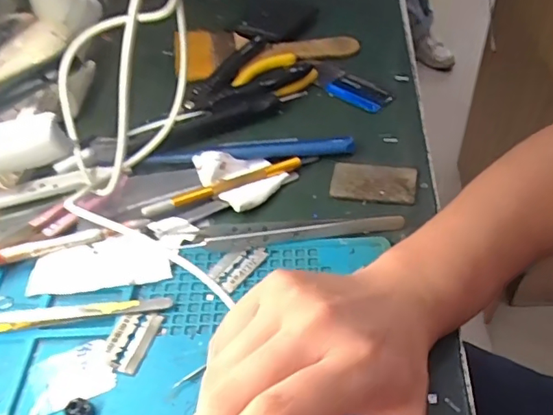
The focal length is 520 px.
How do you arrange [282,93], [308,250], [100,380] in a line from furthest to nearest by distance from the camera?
[282,93]
[308,250]
[100,380]

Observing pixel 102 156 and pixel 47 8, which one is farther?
pixel 47 8

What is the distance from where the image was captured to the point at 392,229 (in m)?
0.34

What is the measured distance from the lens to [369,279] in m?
0.26

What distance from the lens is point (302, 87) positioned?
46.6 cm

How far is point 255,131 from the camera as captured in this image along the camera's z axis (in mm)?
436

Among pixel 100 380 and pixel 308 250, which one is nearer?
pixel 100 380

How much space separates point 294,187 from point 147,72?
0.684 ft

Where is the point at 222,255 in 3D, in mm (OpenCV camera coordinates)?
(-32, 33, 339)

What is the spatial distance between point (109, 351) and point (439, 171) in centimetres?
149.7

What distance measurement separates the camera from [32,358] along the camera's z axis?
29.4 cm

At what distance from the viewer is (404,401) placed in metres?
0.20

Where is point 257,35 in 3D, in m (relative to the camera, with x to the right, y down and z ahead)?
(-0.012, -0.154, 0.523)

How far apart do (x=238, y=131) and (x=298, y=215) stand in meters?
0.10

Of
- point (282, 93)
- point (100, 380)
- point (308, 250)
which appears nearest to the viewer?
point (100, 380)

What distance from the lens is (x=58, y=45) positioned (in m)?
0.45

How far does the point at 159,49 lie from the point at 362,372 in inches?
16.47

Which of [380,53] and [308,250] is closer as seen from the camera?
[308,250]

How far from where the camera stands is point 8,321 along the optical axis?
0.30m

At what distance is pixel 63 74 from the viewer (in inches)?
16.03

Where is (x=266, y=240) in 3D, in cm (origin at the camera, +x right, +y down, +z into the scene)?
(-0.4, 2.3, 33.8)

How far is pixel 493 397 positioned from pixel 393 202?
28.5cm
